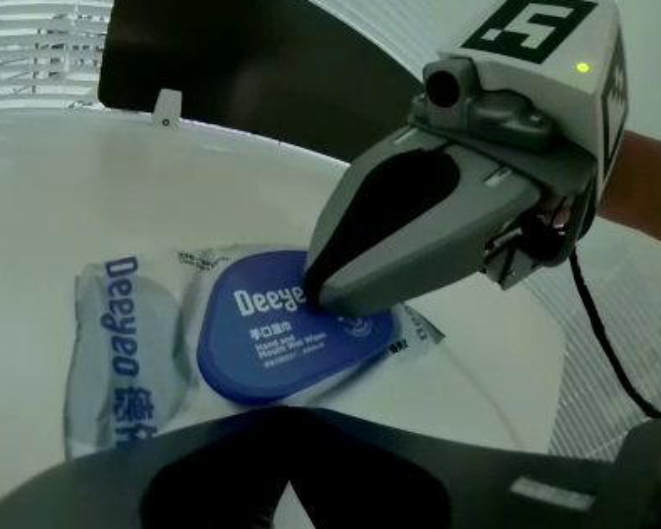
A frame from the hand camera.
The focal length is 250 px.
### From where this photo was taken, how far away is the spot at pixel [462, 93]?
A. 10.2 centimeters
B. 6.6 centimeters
A. 10.2 centimeters

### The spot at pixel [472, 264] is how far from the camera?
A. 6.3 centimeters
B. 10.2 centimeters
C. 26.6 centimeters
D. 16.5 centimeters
B. 10.2 centimeters

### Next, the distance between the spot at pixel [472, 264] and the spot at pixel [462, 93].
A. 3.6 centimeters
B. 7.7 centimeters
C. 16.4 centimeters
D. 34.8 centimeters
B. 7.7 centimeters

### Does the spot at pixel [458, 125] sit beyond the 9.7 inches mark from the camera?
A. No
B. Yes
A. No

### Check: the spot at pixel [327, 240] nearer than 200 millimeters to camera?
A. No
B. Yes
B. Yes

